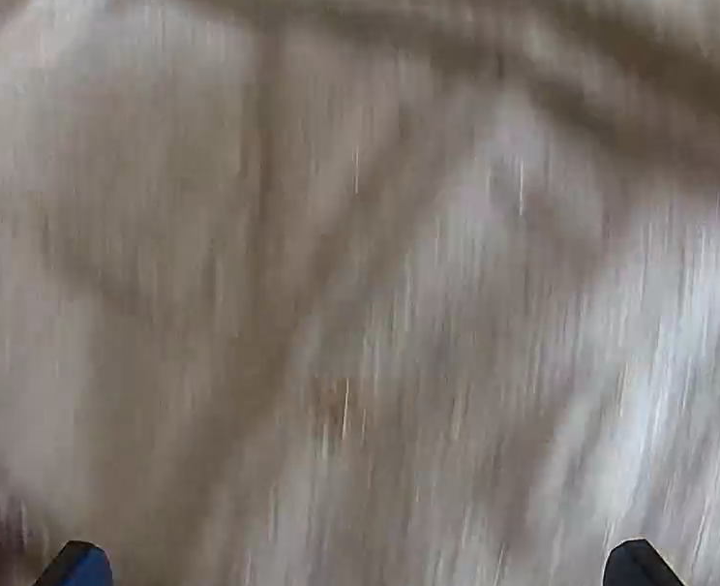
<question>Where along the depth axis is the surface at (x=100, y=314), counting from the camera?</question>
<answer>It's roughly 20.1 centimetres from the lens.</answer>
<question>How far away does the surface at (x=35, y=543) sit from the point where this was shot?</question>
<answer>I'd estimate 17.9 centimetres.</answer>
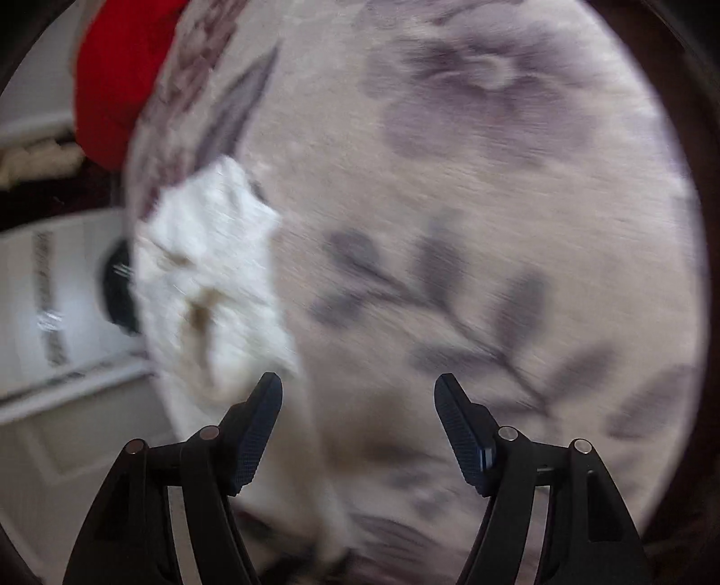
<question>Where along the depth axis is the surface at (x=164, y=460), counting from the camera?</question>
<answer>It's roughly 5.9 centimetres from the lens.</answer>
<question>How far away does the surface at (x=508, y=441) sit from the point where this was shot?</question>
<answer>I'd estimate 6.5 centimetres.</answer>
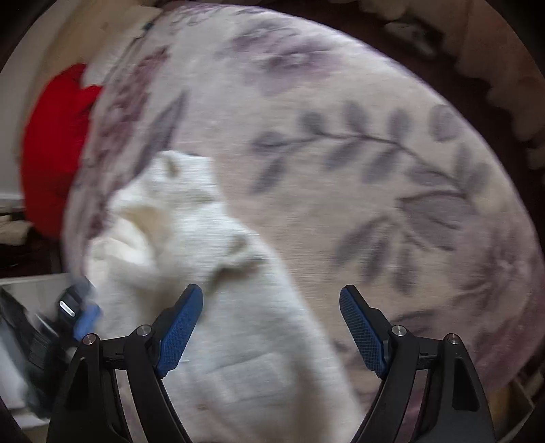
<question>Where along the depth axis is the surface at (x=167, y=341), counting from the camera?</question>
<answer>It's roughly 6.4 centimetres from the lens.</answer>
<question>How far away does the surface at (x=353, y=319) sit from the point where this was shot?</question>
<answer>I'd estimate 8.7 centimetres.</answer>
